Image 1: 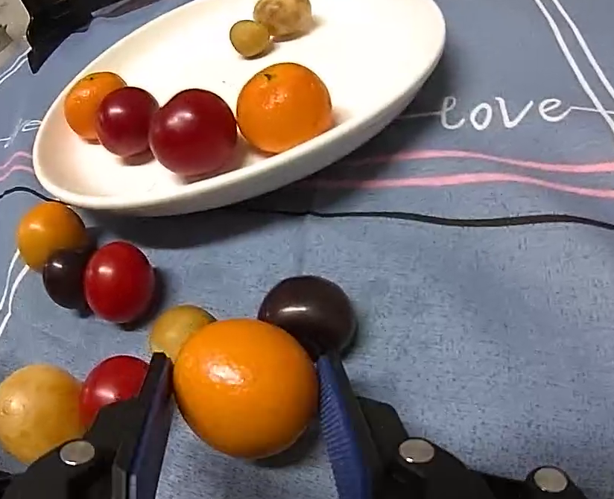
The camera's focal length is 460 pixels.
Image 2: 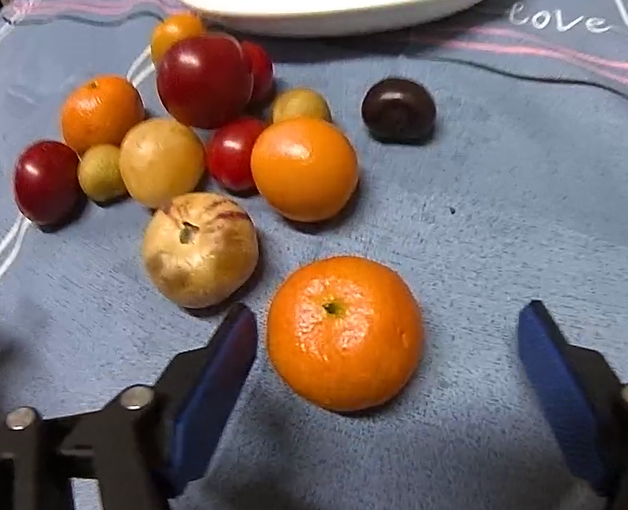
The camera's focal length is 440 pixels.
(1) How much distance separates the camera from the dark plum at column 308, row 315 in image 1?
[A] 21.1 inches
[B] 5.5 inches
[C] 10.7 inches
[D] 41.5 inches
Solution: [B]
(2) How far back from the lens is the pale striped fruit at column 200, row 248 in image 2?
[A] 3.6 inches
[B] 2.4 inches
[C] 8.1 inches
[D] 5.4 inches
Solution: [D]
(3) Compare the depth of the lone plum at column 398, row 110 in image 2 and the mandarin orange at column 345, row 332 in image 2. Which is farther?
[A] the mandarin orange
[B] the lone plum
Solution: [B]
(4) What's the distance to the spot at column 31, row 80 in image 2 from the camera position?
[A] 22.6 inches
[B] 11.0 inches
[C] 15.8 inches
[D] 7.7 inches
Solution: [B]
